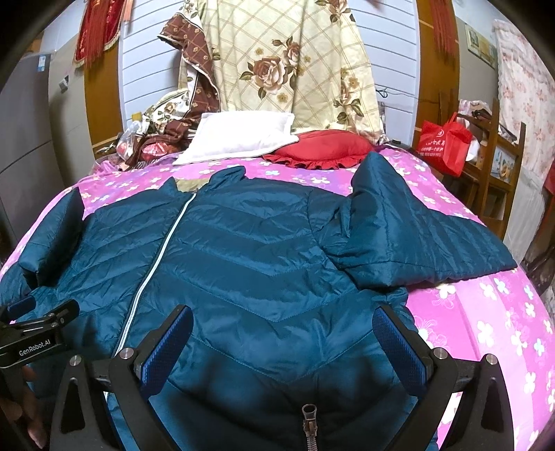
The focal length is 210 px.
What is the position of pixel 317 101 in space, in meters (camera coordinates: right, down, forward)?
(0.188, -0.708, 0.860)

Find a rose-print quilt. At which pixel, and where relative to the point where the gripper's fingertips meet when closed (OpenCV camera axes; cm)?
(288, 66), offset (3.8, -84.5, 58.2)

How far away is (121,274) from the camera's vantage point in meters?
0.226

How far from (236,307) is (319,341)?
3.26 inches

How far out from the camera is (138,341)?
0.509 ft

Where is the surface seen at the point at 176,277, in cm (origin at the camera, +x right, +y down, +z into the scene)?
(-12.0, 3.7, 22.8)

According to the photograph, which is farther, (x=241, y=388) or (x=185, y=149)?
(x=185, y=149)

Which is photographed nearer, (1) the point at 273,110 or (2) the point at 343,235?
(2) the point at 343,235

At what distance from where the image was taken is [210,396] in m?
0.124

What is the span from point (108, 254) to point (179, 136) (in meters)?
0.733

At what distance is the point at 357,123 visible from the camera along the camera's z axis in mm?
718

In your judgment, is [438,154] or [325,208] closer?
[325,208]

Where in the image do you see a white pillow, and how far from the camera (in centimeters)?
(239,139), 66.3 centimeters

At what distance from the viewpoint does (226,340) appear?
165 millimetres

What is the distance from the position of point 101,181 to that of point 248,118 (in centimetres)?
65.8

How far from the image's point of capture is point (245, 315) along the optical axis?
0.613ft

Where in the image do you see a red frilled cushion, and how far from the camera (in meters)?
[322, 147], 0.607 meters

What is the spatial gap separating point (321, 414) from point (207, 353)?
10.2cm

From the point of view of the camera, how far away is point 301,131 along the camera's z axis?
2.823 feet

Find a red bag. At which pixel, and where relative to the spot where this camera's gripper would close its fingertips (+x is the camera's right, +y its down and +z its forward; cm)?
[444, 142], offset (84.9, -57.0, 62.9)

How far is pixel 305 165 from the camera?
1.847 ft
